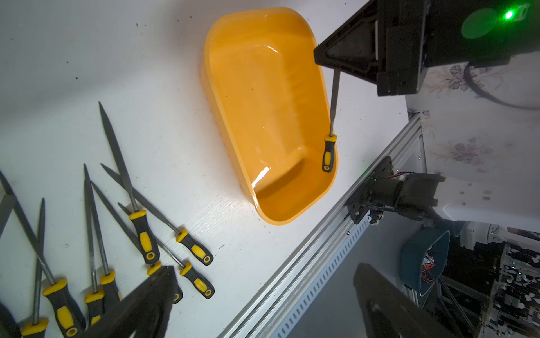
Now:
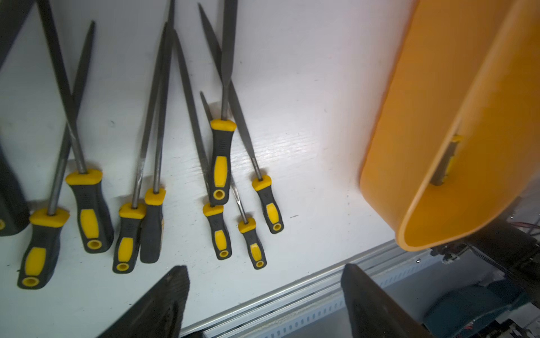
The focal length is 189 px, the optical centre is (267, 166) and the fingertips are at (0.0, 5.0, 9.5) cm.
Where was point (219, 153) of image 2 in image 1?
[140, 231]
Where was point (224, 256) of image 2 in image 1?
[177, 299]
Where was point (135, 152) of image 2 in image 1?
[86, 256]
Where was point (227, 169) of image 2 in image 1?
[150, 238]
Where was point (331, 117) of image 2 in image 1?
[210, 176]
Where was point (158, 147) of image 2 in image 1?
[100, 245]
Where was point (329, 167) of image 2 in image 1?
[228, 204]
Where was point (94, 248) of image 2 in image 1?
[72, 335]
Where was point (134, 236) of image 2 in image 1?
[100, 313]
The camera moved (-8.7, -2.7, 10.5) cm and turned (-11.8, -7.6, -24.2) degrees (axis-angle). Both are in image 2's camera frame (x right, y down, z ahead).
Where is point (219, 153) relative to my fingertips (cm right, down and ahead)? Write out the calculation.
Same point in image 1: (140, 231)
Lens distortion: small
With the camera's turn undone = (140, 231) rotated by (11.8, 7.6, 24.2) degrees = (169, 141)
Disparity in x = 169 - 219 = -50 px
Pixels from centre = 169 - 267 = -98 px
Depth = (focal length * move right - pixels from centre * move ahead) / disparity = (189 * (-8.7) - (-98) * 10.5) / (-50) = (-1644.3 - (-1029)) / (-50) = -615.3 / (-50) = 12.3 cm
Right of the camera = (x - centre x) * depth / focal length = (219 - 267) * 12.3 / 189 = -3.1 cm
Down from the camera = (y - centre y) * depth / focal length = (153 - 166) * 12.3 / 189 = -0.8 cm
Offset = (right, down, depth) - fingertips = (-3.1, -0.8, 12.3) - (0.0, 5.0, 9.5) = (-3.1, -5.8, 2.8) cm
Is that point where the fingertips would close? no
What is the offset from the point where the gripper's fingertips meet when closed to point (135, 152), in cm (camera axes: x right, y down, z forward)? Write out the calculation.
Same point in image 1: (86, 256)
Lens distortion: small, but non-square pixels can throw off triangulation
Depth: about 12.8 cm
Right of the camera = (x - centre x) * depth / focal length = (135 - 267) * 12.8 / 189 = -8.9 cm
Down from the camera = (y - centre y) * depth / focal length = (152 - 166) * 12.8 / 189 = -0.9 cm
Offset = (right, down, depth) - fingertips = (-8.9, -0.9, 12.8) - (0.0, 5.0, 9.5) = (-8.9, -5.9, 3.3) cm
Is that point where the fingertips would close? no
